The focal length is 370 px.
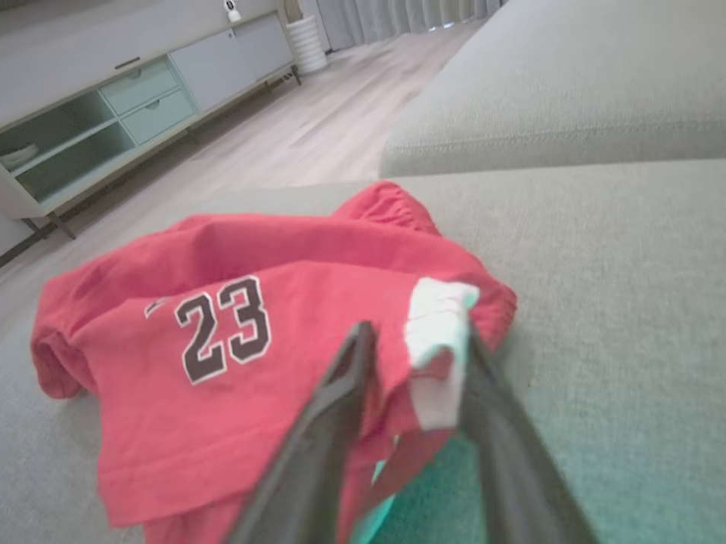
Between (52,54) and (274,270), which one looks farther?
(52,54)

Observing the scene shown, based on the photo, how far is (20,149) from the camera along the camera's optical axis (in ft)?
5.60

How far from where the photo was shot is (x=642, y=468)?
0.10 metres

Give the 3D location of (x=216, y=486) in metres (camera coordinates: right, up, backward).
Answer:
(-0.043, -0.063, -0.109)

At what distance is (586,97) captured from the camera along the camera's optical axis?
0.41m

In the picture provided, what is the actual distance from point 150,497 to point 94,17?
2811mm

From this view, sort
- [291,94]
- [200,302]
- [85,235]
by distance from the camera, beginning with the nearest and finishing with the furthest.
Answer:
[200,302] < [85,235] < [291,94]

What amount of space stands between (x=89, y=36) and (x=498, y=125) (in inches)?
99.93

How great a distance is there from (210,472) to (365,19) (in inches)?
162.97

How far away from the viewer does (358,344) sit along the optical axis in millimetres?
98

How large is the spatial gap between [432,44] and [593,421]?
3138mm

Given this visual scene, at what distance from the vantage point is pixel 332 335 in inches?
4.89

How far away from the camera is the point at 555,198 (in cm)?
23.6

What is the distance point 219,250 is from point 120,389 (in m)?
0.07

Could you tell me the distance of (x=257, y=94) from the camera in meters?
3.12

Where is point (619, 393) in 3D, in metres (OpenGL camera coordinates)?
(0.092, -0.044, -0.121)

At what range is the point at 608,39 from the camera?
0.48 m

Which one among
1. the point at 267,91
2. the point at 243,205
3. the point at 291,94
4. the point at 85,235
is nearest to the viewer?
the point at 243,205

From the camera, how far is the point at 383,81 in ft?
7.56

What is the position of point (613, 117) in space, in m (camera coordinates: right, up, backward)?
(0.268, 0.167, -0.379)

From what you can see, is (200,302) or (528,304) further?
(528,304)

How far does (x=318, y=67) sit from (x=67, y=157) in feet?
6.68

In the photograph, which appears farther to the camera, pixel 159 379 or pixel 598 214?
pixel 598 214
